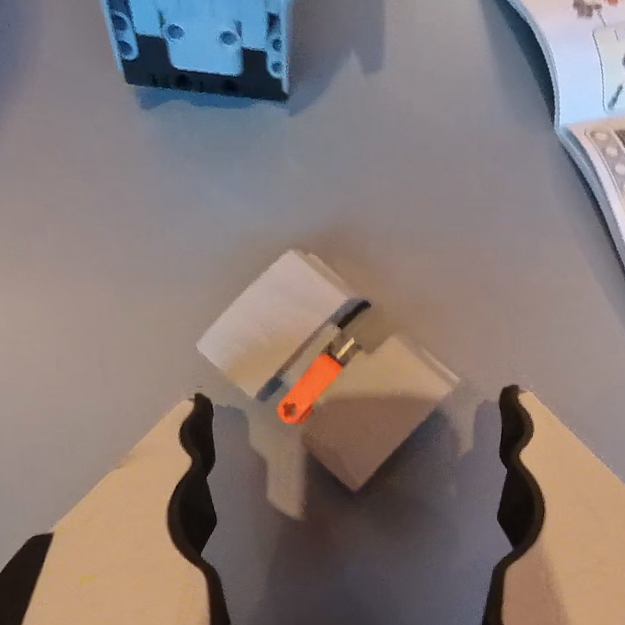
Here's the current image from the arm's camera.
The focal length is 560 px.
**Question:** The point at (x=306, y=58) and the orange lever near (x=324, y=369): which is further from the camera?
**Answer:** Comparing how far the point at (x=306, y=58) and the orange lever near (x=324, y=369) are from the camera, the farther is the point at (x=306, y=58).

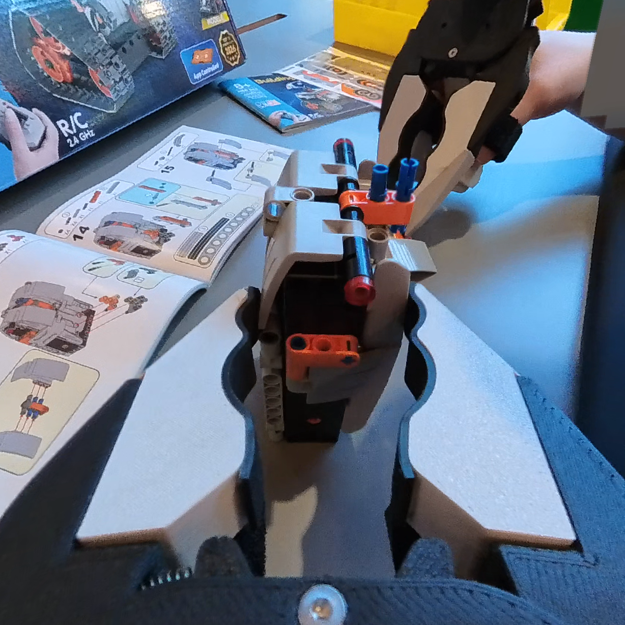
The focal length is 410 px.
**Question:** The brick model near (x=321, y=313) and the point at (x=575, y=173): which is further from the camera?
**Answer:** Comparing how far the brick model near (x=321, y=313) and the point at (x=575, y=173) are from the camera, the farther is the point at (x=575, y=173).

